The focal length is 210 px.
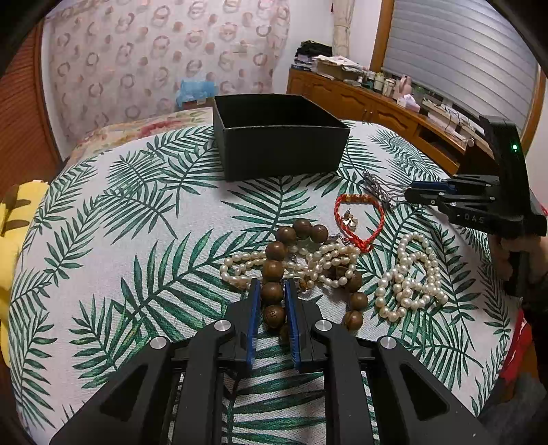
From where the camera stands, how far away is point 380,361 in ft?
0.181

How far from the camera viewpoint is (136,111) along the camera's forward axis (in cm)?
138.9

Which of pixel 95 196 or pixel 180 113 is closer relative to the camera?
pixel 95 196

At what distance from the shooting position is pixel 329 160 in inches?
8.32

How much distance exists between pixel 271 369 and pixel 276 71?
239.5cm

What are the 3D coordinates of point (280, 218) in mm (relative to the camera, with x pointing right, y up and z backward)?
(6, 12, -173)

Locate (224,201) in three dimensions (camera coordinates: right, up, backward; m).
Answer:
(-0.043, 0.027, -0.179)

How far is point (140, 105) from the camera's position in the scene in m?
1.370

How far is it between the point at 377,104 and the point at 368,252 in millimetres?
1476

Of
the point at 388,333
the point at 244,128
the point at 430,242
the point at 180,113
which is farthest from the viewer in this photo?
the point at 180,113

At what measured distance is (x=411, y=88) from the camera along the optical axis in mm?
1073

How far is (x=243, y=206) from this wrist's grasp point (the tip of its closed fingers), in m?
0.079

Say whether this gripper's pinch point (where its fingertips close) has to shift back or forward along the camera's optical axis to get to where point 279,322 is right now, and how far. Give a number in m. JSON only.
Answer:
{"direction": "back", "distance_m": 0.020}

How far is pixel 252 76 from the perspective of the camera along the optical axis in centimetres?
165.6

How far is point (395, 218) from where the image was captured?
192 millimetres

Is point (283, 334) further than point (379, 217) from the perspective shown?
No

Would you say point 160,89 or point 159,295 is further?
point 160,89

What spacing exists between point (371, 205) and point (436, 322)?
131 mm

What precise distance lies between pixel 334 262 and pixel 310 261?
0.016 metres

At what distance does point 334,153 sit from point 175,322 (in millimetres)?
209

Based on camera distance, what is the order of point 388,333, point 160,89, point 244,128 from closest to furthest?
1. point 388,333
2. point 244,128
3. point 160,89

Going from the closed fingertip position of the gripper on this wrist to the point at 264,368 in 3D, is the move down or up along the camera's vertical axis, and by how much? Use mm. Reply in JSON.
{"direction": "down", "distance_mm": 40}

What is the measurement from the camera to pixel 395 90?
115.2 cm

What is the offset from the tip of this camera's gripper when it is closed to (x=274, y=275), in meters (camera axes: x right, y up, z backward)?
(0.001, 0.010, 0.007)

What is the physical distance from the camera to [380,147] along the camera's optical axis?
30.8 cm

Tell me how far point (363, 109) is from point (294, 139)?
1.492 meters

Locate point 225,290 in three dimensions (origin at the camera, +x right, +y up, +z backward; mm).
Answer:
(-31, -36, -128)
